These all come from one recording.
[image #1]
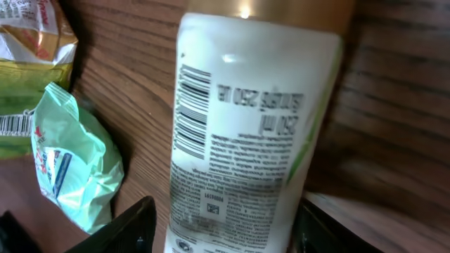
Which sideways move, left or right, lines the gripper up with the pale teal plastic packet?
left
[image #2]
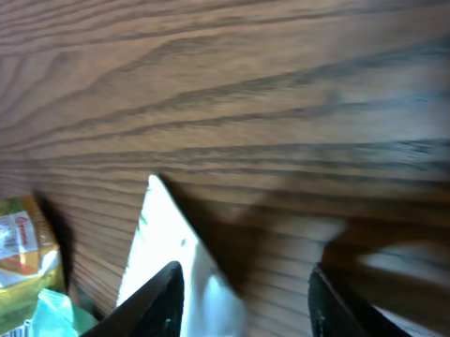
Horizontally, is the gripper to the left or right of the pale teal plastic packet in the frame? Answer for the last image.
right
